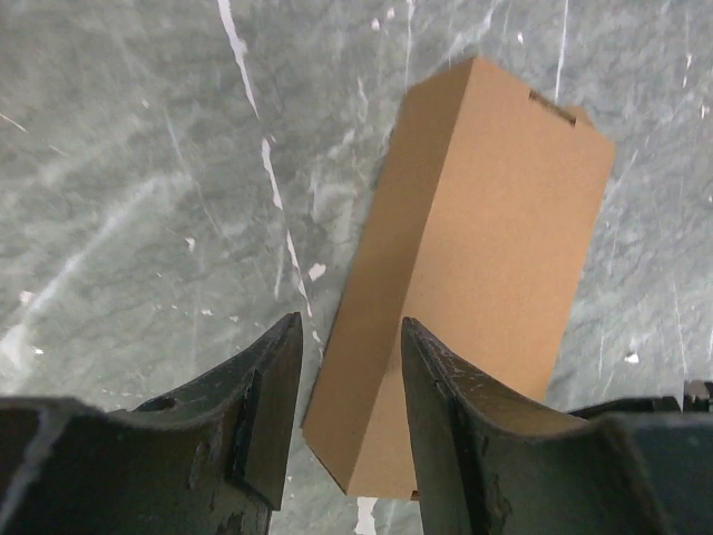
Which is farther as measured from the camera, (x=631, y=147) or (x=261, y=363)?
(x=631, y=147)

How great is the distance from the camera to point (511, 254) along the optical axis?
189mm

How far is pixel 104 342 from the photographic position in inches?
6.77

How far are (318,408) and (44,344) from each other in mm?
114

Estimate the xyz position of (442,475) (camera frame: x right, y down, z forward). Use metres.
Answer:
(0.017, 0.040, 0.086)

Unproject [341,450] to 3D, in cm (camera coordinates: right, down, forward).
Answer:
(-0.6, 7.3, 17.6)

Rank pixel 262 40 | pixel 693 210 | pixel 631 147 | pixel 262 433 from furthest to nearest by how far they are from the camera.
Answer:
pixel 693 210
pixel 631 147
pixel 262 40
pixel 262 433

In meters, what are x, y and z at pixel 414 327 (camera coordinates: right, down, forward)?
(0.018, 0.017, 0.133)

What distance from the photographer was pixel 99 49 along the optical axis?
16.2 centimetres

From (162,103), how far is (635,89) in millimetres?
297

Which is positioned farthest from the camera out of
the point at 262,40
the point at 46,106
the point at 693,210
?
the point at 693,210

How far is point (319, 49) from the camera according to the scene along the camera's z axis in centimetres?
19.7

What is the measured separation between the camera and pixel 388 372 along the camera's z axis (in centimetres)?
16.8

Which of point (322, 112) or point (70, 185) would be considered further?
point (322, 112)

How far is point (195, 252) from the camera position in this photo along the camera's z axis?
0.602 feet

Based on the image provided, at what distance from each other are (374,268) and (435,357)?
9.1cm

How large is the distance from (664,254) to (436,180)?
0.825ft

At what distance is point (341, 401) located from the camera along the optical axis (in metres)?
0.187

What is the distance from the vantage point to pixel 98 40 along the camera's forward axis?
0.162 meters

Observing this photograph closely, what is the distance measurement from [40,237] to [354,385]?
0.436 feet

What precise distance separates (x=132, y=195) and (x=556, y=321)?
194mm

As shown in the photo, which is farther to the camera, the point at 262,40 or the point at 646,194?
the point at 646,194

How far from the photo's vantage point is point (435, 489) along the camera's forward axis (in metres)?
0.093
